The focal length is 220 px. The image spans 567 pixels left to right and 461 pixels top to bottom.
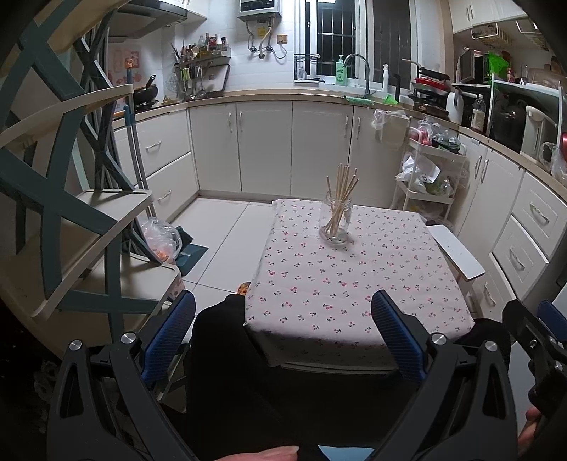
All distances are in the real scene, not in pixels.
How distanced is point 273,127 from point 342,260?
1086mm

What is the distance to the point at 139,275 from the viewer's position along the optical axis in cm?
36.5

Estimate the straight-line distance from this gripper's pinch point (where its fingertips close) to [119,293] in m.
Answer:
0.241

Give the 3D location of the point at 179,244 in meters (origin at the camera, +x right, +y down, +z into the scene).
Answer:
(-0.372, 0.049, 0.729)

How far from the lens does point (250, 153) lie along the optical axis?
1.431 meters

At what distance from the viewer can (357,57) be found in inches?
53.47

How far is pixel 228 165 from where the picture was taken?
151.4cm

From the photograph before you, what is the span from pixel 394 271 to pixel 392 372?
41.6cm

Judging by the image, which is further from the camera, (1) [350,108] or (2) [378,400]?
(1) [350,108]

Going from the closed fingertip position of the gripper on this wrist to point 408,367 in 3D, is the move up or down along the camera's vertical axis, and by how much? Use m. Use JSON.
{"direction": "down", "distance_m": 0.019}

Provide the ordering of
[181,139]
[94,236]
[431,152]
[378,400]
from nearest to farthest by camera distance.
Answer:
[94,236]
[378,400]
[431,152]
[181,139]

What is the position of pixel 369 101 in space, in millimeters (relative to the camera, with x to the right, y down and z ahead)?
(517, -764, 1053)

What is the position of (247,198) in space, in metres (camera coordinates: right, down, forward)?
(-0.267, -0.252, 1.652)

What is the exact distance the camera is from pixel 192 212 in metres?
1.531

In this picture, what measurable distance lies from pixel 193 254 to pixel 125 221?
0.907m

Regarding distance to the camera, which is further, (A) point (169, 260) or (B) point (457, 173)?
(B) point (457, 173)

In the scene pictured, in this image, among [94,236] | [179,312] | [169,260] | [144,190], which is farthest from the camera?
[169,260]

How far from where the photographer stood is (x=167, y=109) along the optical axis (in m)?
1.081

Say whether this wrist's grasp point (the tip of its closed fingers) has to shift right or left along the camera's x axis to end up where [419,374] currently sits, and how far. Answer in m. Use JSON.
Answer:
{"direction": "right", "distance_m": 0.049}

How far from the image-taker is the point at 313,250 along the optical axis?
21.70 inches

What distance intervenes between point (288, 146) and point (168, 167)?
0.805 m

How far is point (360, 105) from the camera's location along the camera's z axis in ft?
3.573

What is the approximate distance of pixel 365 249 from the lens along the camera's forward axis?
555 mm

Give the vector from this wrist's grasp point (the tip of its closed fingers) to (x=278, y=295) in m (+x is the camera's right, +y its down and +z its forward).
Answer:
(-0.007, 0.097, 0.300)

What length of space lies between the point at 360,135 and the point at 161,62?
6.306ft

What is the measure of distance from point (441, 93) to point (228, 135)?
1586mm

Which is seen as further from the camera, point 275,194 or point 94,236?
point 275,194
